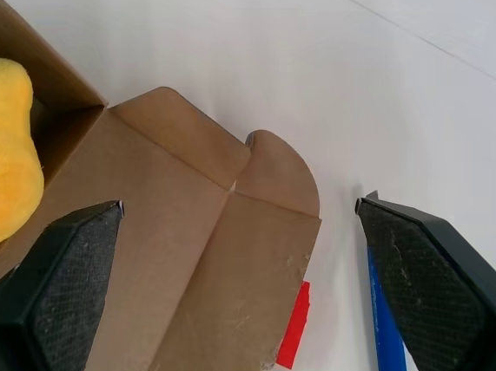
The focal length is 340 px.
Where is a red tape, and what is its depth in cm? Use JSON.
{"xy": [298, 319], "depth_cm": 19.1}
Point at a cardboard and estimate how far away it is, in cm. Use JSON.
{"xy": [219, 228], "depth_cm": 21.1}
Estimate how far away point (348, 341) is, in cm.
19.2
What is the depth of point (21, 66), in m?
0.156
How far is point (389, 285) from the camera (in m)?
0.084
